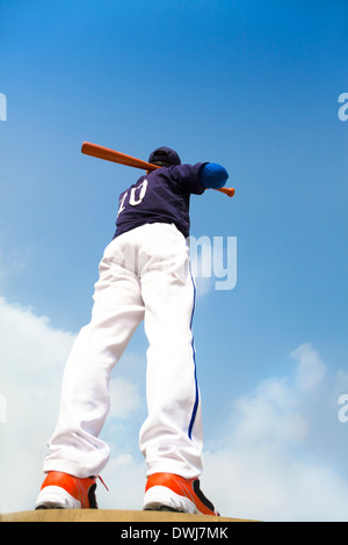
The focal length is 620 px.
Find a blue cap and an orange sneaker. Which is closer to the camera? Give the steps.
Blue cap: at (164, 157), depth ≈ 338.1 cm
Orange sneaker: at (176, 495), depth ≈ 207.7 cm
Depths: 207.7 < 338.1
Closer: orange sneaker
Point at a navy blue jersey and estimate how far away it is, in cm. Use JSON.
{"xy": [160, 198], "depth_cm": 292.2}
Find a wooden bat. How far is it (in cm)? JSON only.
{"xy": [129, 160], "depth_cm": 324.7}
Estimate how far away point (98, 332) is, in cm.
258.5
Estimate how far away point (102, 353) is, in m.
2.53
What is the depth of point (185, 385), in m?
2.32
